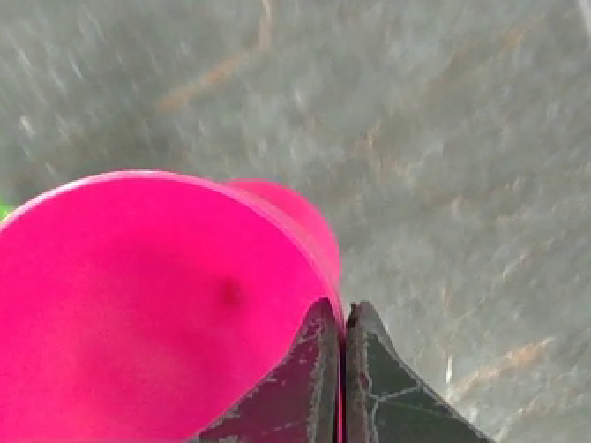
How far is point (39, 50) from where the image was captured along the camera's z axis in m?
0.454

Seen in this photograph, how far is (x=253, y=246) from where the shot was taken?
0.520 feet

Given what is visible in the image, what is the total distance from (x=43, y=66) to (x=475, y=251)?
296 mm

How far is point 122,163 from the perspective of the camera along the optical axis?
0.437 metres

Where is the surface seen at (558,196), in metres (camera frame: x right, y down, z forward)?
(0.169, -0.016, 0.430)

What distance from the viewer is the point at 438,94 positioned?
445 millimetres

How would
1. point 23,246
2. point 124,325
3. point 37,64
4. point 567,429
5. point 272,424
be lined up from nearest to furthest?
point 272,424, point 23,246, point 124,325, point 567,429, point 37,64

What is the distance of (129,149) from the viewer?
0.439 m

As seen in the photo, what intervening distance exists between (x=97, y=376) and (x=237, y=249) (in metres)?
0.043

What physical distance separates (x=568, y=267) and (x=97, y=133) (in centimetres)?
30.7

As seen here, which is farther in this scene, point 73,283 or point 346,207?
point 346,207

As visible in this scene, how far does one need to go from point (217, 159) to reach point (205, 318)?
0.898ft

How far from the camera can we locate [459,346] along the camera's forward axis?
0.411m

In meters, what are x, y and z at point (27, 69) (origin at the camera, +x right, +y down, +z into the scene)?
(-0.168, -0.095, 0.451)

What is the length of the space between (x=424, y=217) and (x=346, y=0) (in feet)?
0.505

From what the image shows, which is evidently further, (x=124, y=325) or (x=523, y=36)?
(x=523, y=36)

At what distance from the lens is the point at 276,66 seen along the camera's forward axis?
0.450 meters

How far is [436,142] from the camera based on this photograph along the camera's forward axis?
17.26 inches

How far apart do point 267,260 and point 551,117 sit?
1.111ft

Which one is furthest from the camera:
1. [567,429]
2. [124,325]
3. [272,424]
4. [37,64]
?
[37,64]

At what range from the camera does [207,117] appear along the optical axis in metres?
0.443

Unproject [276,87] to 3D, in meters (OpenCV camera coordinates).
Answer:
(-0.012, -0.085, 0.447)

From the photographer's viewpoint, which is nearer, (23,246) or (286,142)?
(23,246)
